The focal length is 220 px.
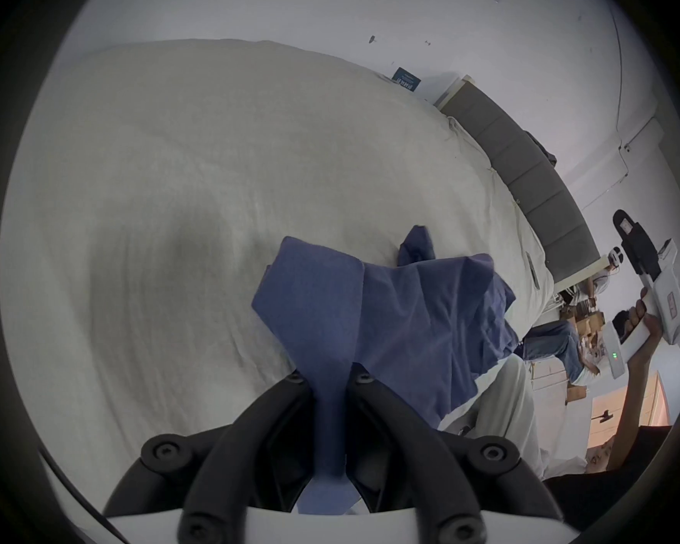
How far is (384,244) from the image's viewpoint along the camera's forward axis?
0.248 meters

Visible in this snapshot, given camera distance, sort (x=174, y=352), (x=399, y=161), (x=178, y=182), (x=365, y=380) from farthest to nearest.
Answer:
(x=399, y=161)
(x=178, y=182)
(x=174, y=352)
(x=365, y=380)

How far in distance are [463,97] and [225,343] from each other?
1458 mm

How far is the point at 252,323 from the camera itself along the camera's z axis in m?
0.150

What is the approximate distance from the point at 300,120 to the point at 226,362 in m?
0.323

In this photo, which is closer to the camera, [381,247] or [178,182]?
[178,182]

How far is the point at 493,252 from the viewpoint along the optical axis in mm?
437

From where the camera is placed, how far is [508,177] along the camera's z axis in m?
0.752

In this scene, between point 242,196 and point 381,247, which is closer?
point 242,196

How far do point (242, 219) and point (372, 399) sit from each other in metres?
0.169

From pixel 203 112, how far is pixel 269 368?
12.09 inches

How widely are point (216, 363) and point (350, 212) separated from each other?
19.9 centimetres

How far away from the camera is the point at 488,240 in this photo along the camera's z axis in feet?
1.464

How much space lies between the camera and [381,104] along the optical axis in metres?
0.483

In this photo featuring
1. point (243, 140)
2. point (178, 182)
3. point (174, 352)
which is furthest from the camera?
point (243, 140)

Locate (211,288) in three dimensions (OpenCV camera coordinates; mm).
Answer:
(-95, 12, 144)

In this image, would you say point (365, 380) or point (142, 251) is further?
point (142, 251)

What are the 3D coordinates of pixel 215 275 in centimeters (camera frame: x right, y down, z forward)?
(-9.4, 0.3, 14.8)

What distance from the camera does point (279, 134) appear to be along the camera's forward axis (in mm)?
237

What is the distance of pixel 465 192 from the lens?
0.488 m

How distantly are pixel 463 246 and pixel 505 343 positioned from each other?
0.613ft

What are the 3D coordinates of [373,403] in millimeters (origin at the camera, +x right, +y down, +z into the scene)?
(13, 48, 70)

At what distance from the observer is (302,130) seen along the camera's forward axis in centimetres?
26.3
